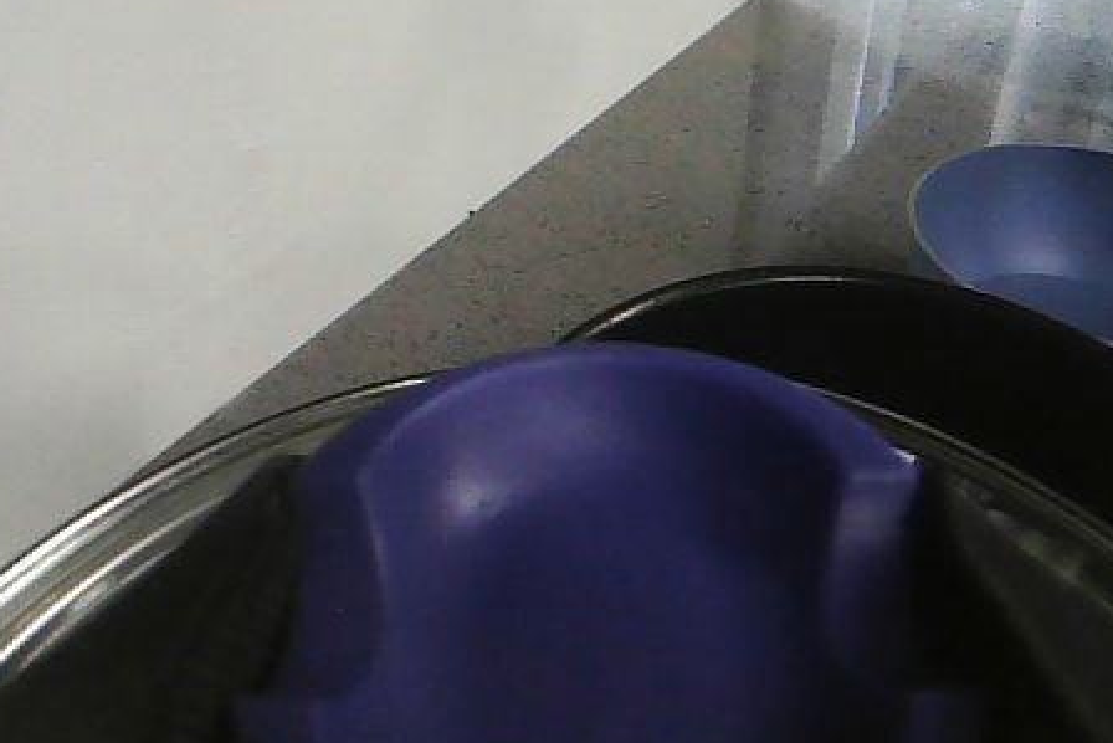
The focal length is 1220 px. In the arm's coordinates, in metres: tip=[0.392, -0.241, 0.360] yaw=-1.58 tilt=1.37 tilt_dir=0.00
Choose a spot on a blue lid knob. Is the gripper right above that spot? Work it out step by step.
Blue lid knob: pixel (595, 610)
Spot straight below the gripper: (603, 549)
Error right in the picture: about 0.000 m
Error up in the picture: about -0.018 m
Picture right, in the arm's axes = (cos(yaw), sin(yaw)) = (cos(-1.58), sin(-1.58)) = (-0.009, -1.000)
Picture up, in the arm's axes = (-sin(yaw), cos(yaw)) = (1.000, -0.009)
Move = error right * picture right + error up * picture up = 0.000 * (-0.009, -1.000) + (-0.018) * (1.000, -0.009) = (-0.018, 0.000) m
New position = tip + move = (0.392, -0.241) + (-0.018, 0.000) = (0.374, -0.241) m
Distance to move = sqrt((-0.018)^2 + 0.000^2) = 0.018 m
Lined up (within 0.02 m)? 0.018 < 0.02, so yes
